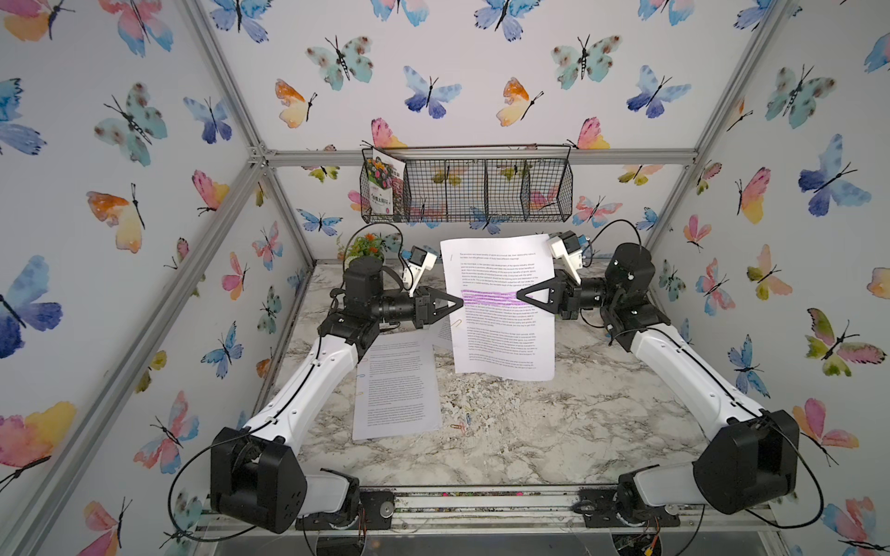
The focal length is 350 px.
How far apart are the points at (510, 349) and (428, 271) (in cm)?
22.7
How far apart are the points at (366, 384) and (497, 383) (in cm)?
35.2
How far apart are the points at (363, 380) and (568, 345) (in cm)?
58.5
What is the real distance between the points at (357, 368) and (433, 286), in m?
0.36
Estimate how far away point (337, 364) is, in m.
0.52
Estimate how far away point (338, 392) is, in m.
0.93
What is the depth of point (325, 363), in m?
0.51
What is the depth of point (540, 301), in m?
0.66
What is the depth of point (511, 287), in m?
0.65
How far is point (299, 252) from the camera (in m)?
1.20
